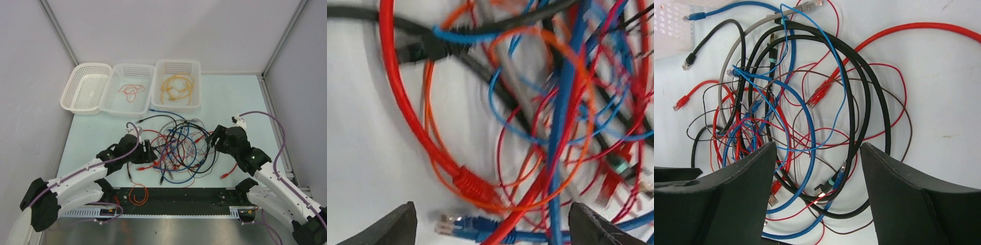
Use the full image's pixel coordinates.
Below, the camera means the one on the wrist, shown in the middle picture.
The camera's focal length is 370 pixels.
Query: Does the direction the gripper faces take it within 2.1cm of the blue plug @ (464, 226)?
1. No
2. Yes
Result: 1. No
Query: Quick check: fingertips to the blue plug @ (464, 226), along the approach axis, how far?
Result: 0.7in
